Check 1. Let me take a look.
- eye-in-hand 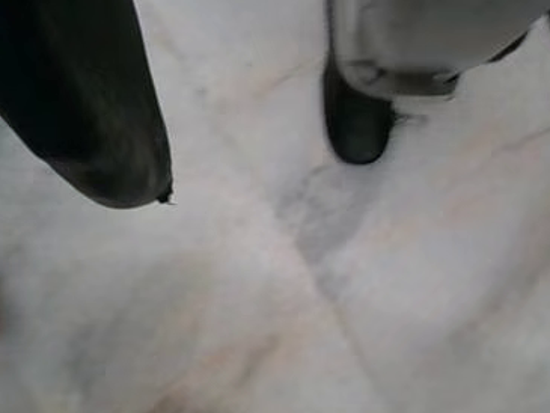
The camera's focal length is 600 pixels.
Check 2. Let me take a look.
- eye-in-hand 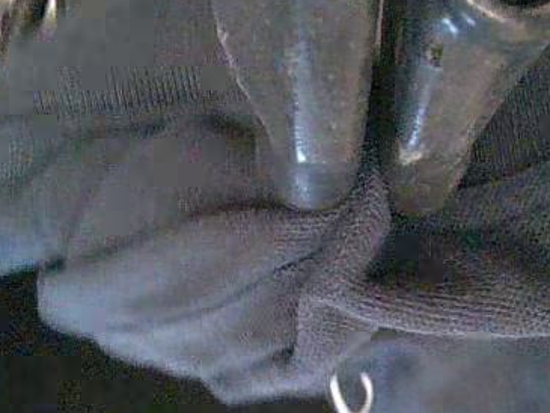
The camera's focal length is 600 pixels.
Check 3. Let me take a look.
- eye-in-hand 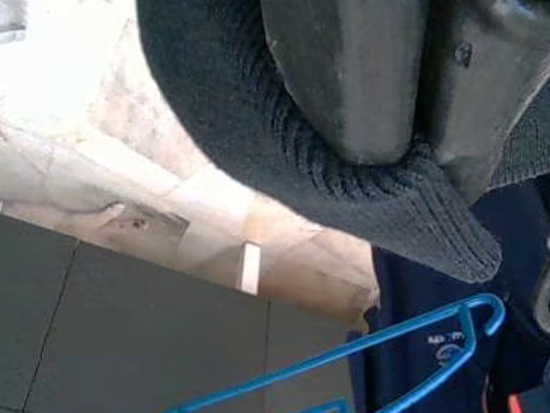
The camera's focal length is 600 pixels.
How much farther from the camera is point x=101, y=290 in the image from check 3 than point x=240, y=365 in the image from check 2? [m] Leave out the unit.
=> 0.869
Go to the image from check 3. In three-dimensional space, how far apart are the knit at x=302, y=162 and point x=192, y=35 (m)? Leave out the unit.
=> 0.028
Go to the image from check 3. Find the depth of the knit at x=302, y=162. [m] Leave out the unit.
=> 0.079
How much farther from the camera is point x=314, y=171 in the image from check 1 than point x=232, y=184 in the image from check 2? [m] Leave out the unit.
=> 0.492
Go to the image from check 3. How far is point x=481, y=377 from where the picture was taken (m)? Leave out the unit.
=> 0.644
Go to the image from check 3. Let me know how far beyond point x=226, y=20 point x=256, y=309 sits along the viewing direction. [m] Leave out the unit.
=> 1.030
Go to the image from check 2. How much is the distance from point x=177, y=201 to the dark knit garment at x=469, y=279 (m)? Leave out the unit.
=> 0.057
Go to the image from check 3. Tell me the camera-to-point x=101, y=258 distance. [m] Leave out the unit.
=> 1.035
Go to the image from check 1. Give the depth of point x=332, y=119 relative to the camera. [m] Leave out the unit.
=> 0.595
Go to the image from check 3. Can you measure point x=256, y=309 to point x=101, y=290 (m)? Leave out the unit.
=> 0.277
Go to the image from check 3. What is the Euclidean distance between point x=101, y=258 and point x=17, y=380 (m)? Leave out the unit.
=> 0.249
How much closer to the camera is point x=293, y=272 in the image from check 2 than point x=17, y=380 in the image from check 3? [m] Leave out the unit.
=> 0.747
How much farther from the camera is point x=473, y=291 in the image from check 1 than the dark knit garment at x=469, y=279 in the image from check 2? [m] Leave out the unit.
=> 0.509
